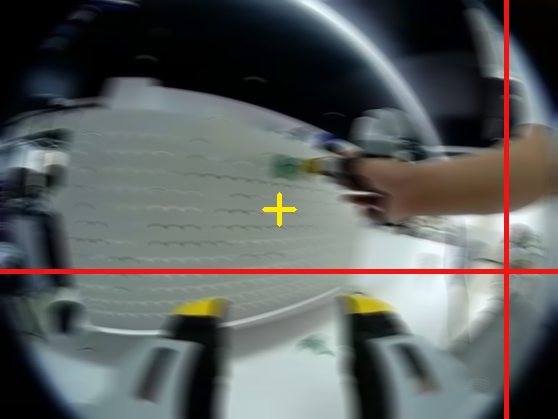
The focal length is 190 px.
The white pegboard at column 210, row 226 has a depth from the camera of 0.269 meters.
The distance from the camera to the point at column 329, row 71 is 1.923 meters.
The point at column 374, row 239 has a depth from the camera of 1.371 meters.
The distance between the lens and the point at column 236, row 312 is 0.314 meters.
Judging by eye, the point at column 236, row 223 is 0.293 meters from the camera.
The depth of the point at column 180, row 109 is 2.088 meters.
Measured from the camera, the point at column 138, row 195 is 0.199 meters away.
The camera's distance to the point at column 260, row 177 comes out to 0.305 meters.
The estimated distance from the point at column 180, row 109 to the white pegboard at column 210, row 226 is 2.742 meters.
